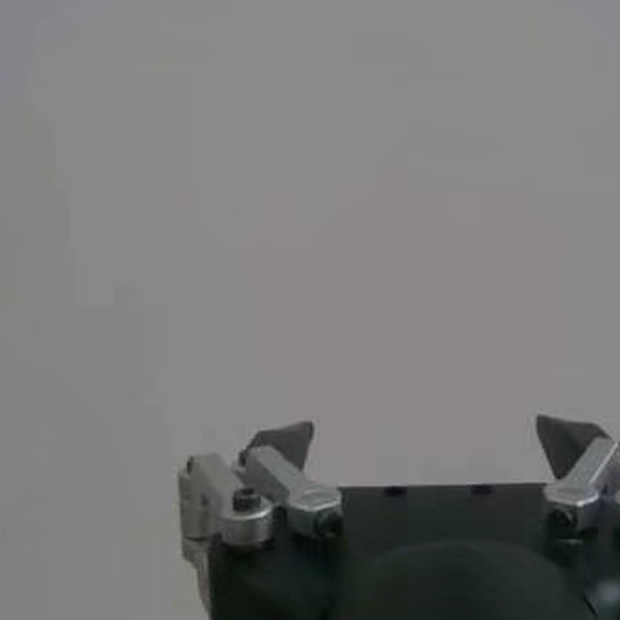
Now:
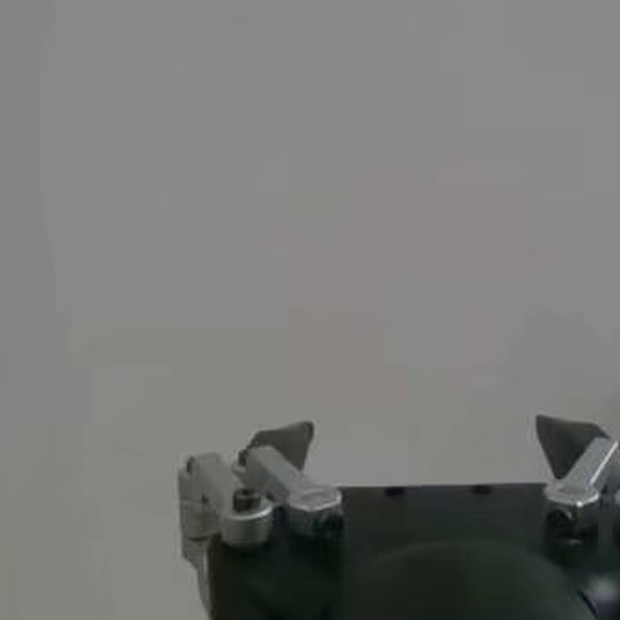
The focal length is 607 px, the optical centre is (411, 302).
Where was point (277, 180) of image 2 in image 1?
[475, 366]
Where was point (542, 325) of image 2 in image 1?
out of view
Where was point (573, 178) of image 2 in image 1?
out of view
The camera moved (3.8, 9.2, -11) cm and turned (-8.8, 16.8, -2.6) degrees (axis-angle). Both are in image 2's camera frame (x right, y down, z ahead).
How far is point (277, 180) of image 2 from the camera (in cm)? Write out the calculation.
In image 1: (475, 366)
Lens distortion: small
Corrected for the turn = (475, 366) rotated by (8.8, -16.8, 2.6) degrees = (294, 271)
Parallax in y = 271 - 180 = 91 px
Pixels from centre = 271 - 302 = -31 px
Depth = (focal length · move down - pixels from centre · move ahead) / parallax = (607 · 9.2 - (-31) · (-11)) / 91 = (5584.4 - 341) / 91 = 5243.4 / 91 = 57.6 cm
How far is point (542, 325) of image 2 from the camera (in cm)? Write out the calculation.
In image 1: out of view, so can't triangulate
Depth by eye ≈ 63.2 cm
